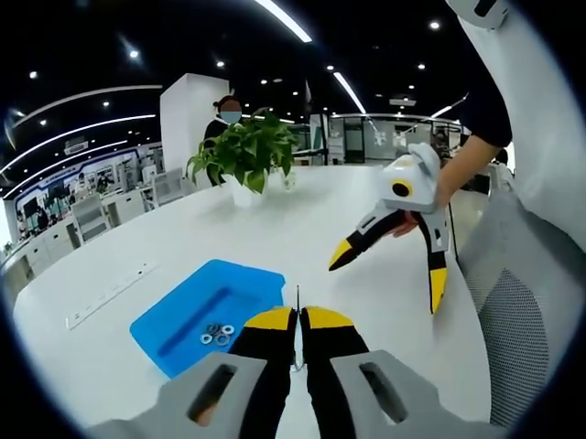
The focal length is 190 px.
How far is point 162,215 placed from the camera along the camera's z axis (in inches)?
27.68

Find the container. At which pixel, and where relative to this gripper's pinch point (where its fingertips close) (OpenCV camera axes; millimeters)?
(184, 315), offset (-151, 67, 84)

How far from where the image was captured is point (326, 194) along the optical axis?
75.9 centimetres

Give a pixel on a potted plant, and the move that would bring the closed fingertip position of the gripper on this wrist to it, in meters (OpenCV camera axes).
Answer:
(245, 160), offset (-0.161, -0.243, 0.447)

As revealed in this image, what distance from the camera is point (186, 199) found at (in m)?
0.933

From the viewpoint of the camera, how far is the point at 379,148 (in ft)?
16.898

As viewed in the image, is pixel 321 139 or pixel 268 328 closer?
pixel 268 328

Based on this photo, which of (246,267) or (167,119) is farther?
(167,119)

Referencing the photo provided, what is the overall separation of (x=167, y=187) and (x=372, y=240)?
8.526ft

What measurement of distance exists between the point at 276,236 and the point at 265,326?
1.191 feet

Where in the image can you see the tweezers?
(298,306)

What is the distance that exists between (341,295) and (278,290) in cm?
9.1

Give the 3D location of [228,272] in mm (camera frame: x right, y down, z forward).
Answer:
(-97, 73, 255)

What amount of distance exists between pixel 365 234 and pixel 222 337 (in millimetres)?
233

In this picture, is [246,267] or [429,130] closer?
[246,267]

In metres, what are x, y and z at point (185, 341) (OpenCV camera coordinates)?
(-0.137, 0.149, 0.173)

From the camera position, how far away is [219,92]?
113.23 inches

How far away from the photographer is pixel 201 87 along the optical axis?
2.489 m

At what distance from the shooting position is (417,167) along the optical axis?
0.192 m

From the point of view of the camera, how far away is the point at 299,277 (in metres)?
0.298
